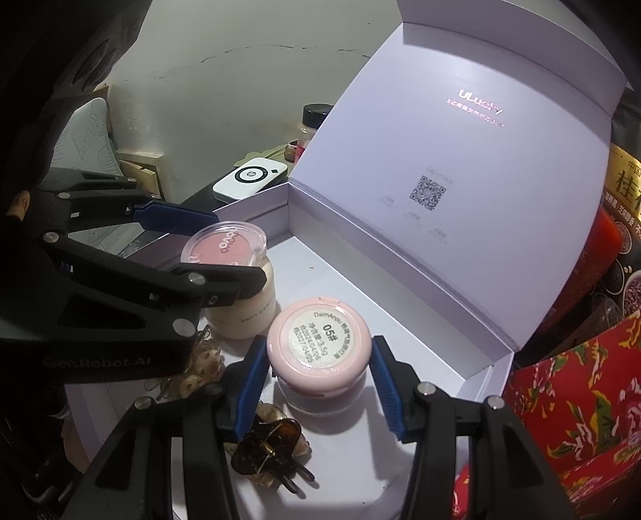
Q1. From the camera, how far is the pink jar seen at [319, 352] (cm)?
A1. 10.4 cm.

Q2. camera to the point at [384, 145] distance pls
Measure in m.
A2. 0.156 m.

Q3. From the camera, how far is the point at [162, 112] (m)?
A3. 0.457 m.

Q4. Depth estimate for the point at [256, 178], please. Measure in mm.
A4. 278 mm.

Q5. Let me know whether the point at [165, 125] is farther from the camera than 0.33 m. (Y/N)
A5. Y.

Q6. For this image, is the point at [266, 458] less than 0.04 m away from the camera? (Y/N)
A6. N.

